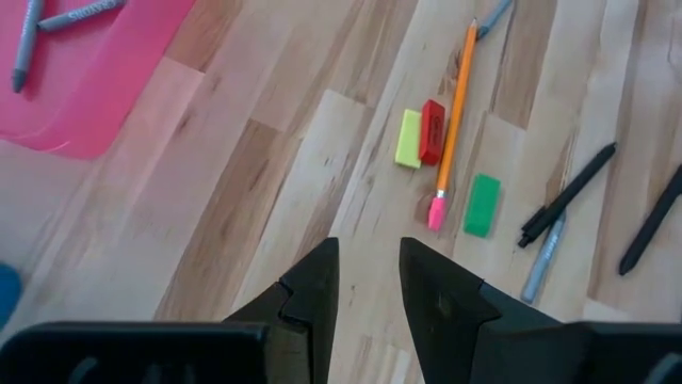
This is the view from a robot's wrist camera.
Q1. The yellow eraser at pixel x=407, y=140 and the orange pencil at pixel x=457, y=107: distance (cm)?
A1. Just about 5.6 centimetres.

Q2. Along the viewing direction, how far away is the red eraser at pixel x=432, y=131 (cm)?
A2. The camera is 27.5 centimetres from the red eraser at pixel x=432, y=131.

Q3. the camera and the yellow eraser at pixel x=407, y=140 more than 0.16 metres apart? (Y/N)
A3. Y

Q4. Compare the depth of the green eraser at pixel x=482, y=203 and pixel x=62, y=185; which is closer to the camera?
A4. Pixel x=62, y=185 is in front.

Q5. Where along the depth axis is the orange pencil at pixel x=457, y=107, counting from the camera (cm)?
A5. That's 29.3 centimetres.

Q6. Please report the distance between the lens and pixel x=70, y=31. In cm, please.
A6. Pixel x=70, y=31 sits about 25.1 centimetres away.

